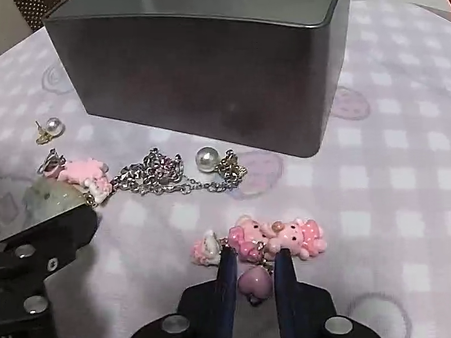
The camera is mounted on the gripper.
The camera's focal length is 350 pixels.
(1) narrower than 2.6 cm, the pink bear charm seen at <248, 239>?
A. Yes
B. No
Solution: A. Yes
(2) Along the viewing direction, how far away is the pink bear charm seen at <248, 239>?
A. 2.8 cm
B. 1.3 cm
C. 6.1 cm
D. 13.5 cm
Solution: D. 13.5 cm
